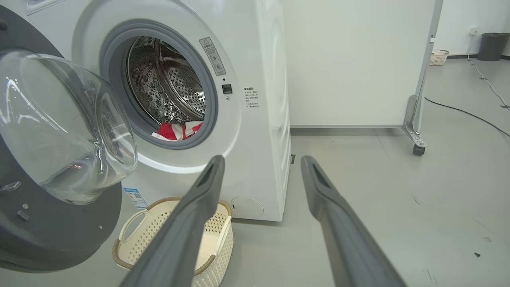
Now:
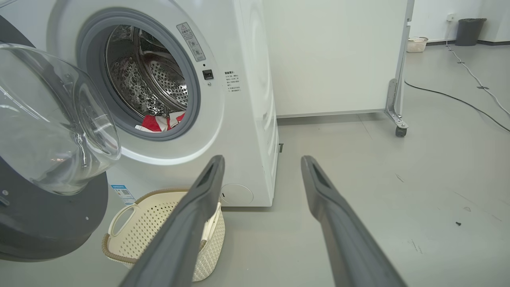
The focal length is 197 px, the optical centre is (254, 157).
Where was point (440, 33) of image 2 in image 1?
[461, 46]
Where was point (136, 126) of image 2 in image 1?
[152, 134]
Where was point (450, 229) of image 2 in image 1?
[467, 260]
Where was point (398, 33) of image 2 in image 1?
[421, 49]
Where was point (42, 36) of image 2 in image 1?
[68, 43]
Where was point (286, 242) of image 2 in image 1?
[295, 260]
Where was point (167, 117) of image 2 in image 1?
[183, 125]
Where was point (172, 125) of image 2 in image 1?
[187, 134]
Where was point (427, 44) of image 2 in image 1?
[448, 57]
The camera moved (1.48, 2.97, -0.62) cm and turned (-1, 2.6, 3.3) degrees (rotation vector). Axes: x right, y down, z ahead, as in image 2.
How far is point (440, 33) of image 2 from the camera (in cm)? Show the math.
Match in image 1: (461, 46)
Lens distortion: too large to triangulate
Estimated depth ≈ 215.3 cm
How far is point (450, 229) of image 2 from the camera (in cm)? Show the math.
Match in image 1: (467, 260)
Lens distortion: too large to triangulate
Estimated depth ≈ 54.3 cm
